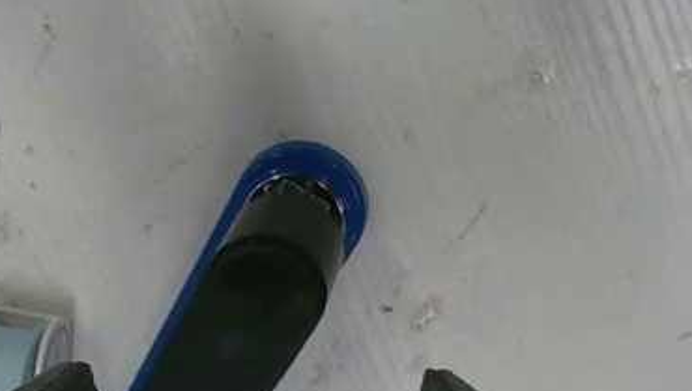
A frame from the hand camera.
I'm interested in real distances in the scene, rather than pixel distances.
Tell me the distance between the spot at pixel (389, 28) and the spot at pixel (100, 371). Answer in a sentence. That's roughly 13.4 cm.
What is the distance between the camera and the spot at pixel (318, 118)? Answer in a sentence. The spot at pixel (318, 118) sits about 22.4 cm away.
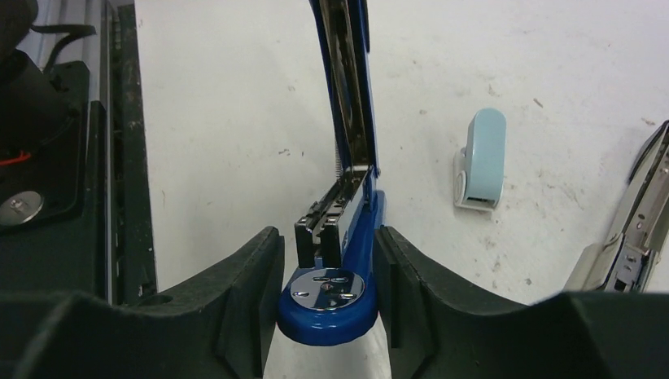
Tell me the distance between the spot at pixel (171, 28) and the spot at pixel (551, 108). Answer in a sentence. That's roughly 42.2 cm.
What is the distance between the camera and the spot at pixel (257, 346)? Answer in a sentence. The spot at pixel (257, 346) sits about 10.3 cm away.
